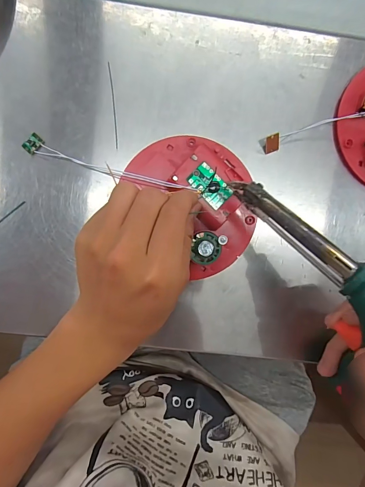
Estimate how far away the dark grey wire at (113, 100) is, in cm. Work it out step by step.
Opposite edges: (109, 61), (117, 150)
Actual size ≈ 7.7 cm
Apparent size = √((117 - 109)² + (150 - 61)²) = 89 px
Focal length ≈ 320 px
Distance = focal length · actual size / apparent size = 320 · 7.7 / 89 = 27.7 cm
